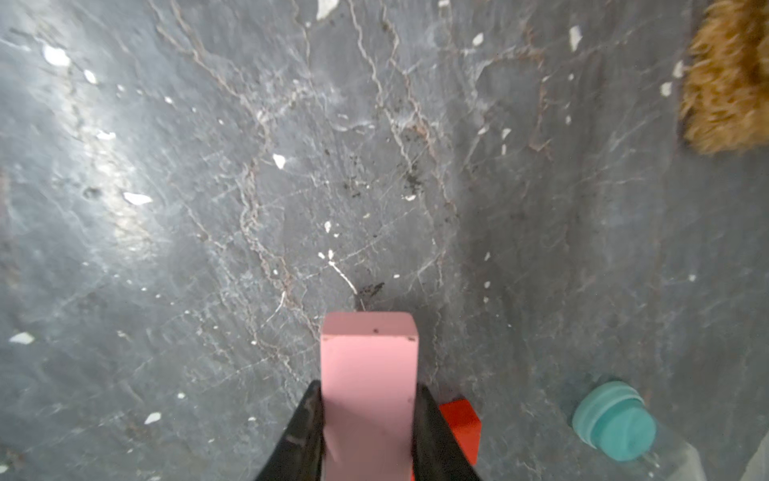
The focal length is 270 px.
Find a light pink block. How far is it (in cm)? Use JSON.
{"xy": [369, 396], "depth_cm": 7.9}
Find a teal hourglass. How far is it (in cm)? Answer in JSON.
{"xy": [616, 425], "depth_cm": 15.3}
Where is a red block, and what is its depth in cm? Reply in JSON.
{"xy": [459, 425], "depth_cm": 13.3}
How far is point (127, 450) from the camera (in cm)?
11.4
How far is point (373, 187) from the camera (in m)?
0.102
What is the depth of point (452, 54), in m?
0.095
